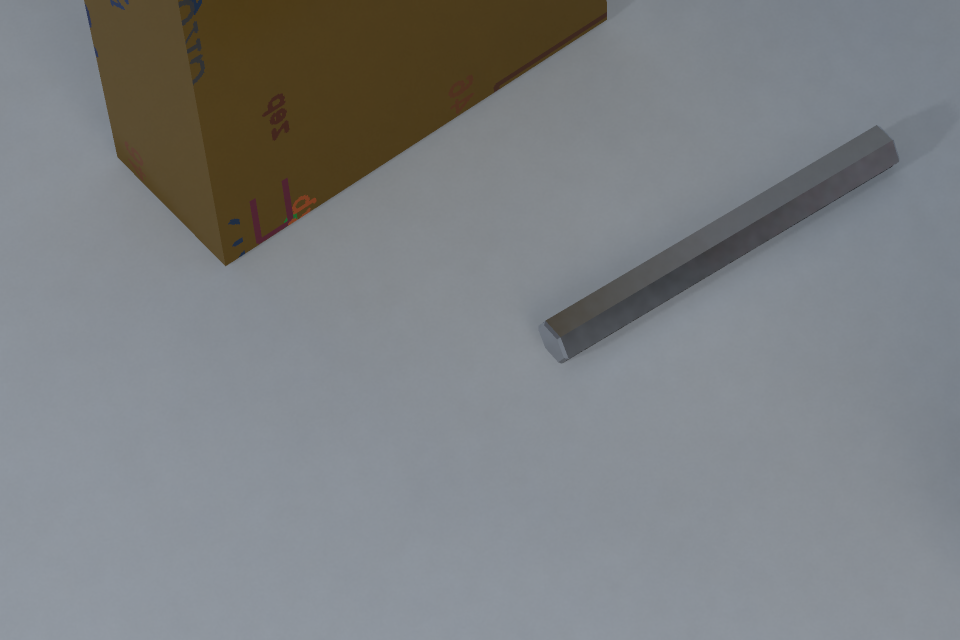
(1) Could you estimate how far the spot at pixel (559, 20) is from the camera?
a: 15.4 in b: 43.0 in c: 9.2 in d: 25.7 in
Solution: d
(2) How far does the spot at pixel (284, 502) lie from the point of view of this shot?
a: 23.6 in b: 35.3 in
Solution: a
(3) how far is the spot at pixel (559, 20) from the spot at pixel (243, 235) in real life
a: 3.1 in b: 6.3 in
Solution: a
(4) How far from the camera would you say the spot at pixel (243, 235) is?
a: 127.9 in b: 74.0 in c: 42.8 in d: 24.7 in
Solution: d
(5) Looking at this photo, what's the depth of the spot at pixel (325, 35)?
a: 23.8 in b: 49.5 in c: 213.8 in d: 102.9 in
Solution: a
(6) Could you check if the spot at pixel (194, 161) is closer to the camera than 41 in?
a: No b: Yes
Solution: b
